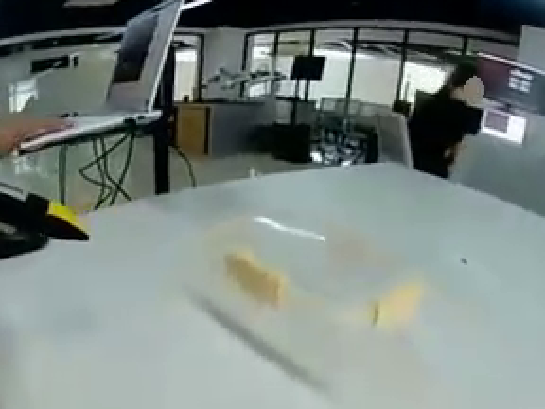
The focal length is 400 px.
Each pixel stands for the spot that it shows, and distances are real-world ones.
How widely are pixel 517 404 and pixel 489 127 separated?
10.344 ft

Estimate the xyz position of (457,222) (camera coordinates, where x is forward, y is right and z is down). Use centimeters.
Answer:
(67.0, 33.0, 1.8)

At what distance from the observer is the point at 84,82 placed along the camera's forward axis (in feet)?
16.36

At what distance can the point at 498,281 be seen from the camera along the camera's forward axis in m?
0.45

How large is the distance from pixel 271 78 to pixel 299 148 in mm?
1210

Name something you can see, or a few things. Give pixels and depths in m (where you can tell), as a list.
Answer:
- laptop [135, 71]: 0.789 m
- container [315, 283]

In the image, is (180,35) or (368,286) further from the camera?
(180,35)

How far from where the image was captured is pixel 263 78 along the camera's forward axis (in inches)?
214.13

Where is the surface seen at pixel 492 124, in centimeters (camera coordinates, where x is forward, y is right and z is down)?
(285.1, 171.4, -76.4)

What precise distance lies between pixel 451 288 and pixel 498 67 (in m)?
3.00

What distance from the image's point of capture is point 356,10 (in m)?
5.07

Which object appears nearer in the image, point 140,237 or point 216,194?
point 140,237

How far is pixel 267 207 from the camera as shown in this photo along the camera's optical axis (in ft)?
2.17

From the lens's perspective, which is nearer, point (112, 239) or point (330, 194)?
point (112, 239)

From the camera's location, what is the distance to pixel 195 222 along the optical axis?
58.2 centimetres

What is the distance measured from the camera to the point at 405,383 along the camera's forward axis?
265mm

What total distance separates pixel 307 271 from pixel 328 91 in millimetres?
5347

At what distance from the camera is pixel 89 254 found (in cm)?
47.2
